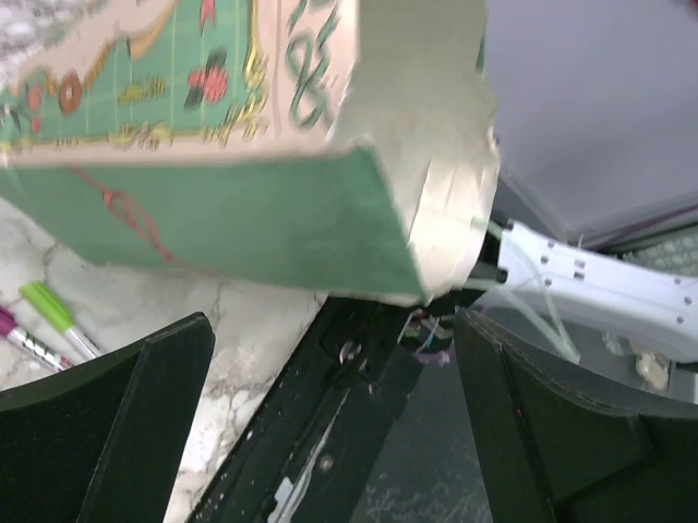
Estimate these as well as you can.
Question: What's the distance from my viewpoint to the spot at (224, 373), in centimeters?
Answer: 35.1 centimeters

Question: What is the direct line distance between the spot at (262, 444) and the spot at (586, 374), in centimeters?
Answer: 31.8 centimeters

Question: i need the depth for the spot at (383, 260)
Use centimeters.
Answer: 17.7 centimeters

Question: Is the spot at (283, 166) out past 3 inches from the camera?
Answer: yep

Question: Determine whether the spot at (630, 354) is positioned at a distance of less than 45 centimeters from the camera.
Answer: nope

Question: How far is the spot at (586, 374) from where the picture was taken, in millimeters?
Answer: 89 millimeters

